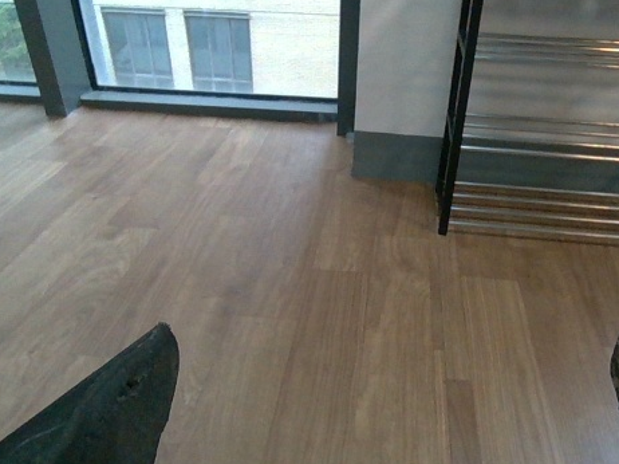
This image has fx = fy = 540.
Along the camera's viewing axis, point x=314, y=231 is 109.3 cm out.
The straight-line distance between point x=302, y=239 and point x=516, y=327 is 43.9 cm.
The distance of point x=314, y=231 from point x=489, y=373 is about 47.0 cm.
Point x=67, y=429 lies at roughly 7.2 cm from the camera.
The camera depth at point x=560, y=409 is 69.0 cm.
The range from the camera to point x=516, y=327 is 82.5 cm.
Seen from the camera, point x=302, y=239 lies further off than point x=489, y=373 by about 31.8 cm.
The photo places point x=395, y=254 at a depth of 101.4 cm.
